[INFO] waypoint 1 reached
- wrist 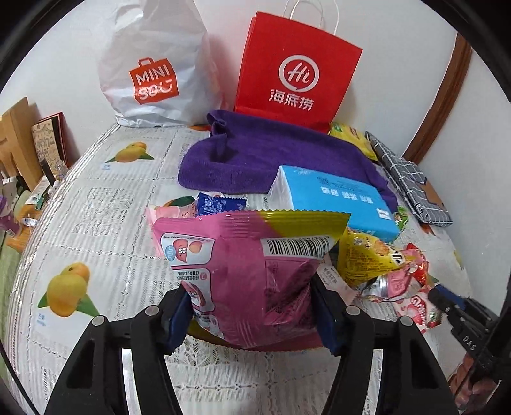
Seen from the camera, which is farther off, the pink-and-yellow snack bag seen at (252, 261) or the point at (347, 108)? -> The point at (347, 108)
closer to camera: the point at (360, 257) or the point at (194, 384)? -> The point at (194, 384)
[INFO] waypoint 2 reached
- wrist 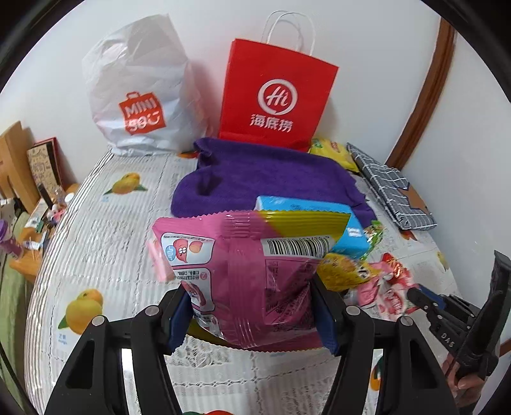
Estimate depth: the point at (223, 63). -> 35.6 centimetres
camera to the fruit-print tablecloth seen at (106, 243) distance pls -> 21.8 centimetres
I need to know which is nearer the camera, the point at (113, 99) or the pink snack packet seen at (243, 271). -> The pink snack packet seen at (243, 271)
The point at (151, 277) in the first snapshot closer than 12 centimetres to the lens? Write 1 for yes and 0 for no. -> 0
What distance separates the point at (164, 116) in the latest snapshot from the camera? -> 31.5 centimetres
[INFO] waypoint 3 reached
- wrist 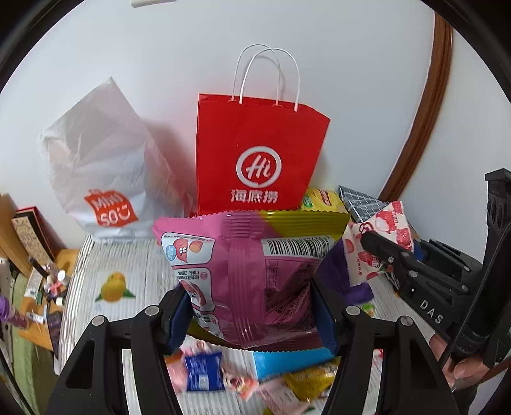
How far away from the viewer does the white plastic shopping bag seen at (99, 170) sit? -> 21.3 centimetres
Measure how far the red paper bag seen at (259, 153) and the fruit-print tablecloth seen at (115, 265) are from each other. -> 34.9 centimetres
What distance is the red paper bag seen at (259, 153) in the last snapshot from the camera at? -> 33.1 centimetres
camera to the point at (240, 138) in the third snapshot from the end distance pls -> 35.5 centimetres
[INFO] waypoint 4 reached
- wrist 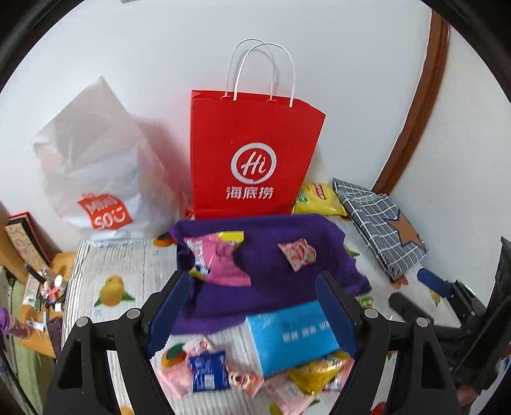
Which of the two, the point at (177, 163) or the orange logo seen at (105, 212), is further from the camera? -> The point at (177, 163)
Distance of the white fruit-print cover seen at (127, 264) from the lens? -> 31.9 centimetres
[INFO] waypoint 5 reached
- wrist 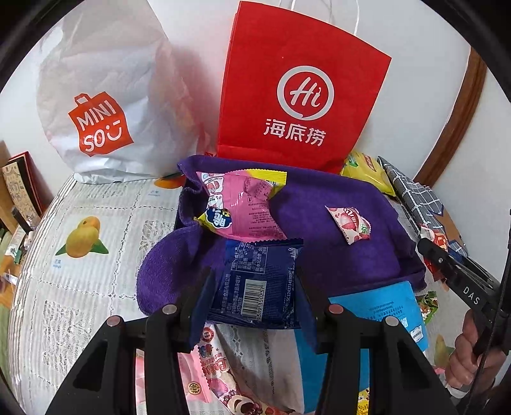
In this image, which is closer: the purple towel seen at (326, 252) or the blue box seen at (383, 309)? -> The blue box
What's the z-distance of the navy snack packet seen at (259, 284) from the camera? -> 10.7 centimetres
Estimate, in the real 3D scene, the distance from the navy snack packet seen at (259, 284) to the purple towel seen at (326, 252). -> 15.2 centimetres
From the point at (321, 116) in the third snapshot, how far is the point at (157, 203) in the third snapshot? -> 32.6 centimetres
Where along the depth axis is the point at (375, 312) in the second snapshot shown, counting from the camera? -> 22.1 centimetres
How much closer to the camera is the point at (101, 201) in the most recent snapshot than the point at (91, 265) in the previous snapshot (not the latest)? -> 7.2 centimetres
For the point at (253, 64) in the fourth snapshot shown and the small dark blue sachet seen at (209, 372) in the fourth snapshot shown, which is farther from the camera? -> The point at (253, 64) in the fourth snapshot shown
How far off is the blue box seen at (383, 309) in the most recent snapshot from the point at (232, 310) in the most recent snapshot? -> 12.8 centimetres
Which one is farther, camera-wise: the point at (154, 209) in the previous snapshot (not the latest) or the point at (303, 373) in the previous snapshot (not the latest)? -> The point at (154, 209) in the previous snapshot (not the latest)
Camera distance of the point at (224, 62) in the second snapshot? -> 35.6 centimetres
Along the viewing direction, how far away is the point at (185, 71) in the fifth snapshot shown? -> 24.8 centimetres
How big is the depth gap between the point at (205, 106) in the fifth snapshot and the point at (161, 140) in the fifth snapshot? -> 8.5 centimetres
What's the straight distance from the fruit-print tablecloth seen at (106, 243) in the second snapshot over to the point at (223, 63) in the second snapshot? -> 45.5 centimetres
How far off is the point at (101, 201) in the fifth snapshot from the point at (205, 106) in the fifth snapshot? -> 23.9 centimetres
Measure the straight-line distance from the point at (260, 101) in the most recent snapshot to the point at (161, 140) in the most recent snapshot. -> 14.2 centimetres
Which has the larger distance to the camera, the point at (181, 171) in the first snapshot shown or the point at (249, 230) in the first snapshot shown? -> The point at (181, 171) in the first snapshot shown
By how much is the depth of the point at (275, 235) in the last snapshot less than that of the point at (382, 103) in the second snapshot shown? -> 25.8 centimetres
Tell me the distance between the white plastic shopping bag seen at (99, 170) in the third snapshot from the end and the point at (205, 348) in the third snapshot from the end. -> 29.9 centimetres
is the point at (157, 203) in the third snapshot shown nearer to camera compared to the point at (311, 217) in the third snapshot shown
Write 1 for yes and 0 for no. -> 0
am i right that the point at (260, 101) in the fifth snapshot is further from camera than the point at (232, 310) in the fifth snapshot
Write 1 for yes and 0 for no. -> 1
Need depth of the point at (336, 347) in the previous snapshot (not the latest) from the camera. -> 21.8 centimetres
